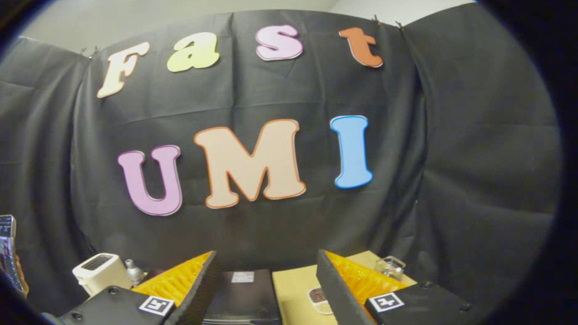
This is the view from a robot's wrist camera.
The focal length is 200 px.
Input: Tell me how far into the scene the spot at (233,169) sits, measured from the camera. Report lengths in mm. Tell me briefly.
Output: Close to 689 mm.
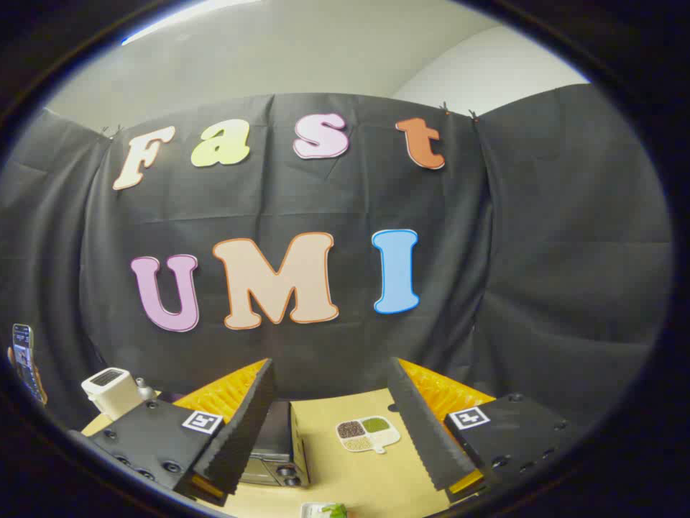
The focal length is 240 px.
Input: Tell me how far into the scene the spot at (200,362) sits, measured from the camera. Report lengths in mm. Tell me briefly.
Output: Close to 635 mm.
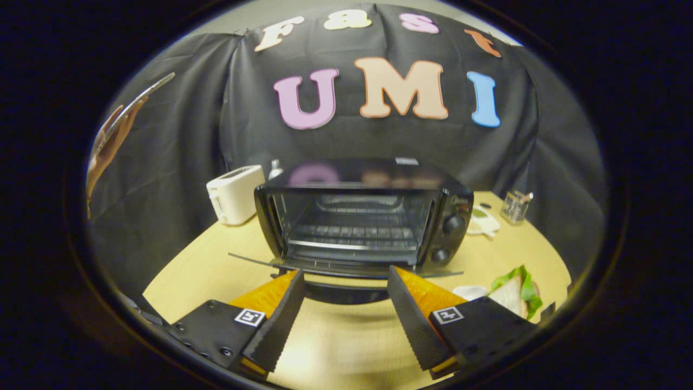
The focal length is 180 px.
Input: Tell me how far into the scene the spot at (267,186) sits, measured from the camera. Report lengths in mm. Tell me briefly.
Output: Close to 250 mm.
